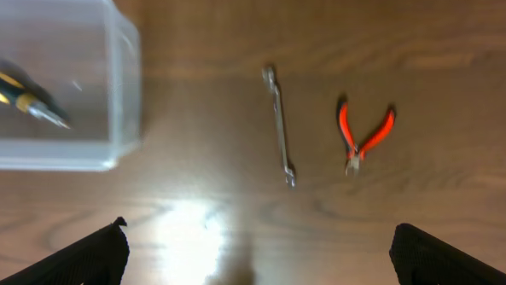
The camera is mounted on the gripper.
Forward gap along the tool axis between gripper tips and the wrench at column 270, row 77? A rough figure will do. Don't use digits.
thirty-one centimetres
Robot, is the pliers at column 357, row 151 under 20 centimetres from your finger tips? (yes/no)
no
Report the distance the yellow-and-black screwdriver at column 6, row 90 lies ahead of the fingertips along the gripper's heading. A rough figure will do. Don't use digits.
twenty-eight centimetres
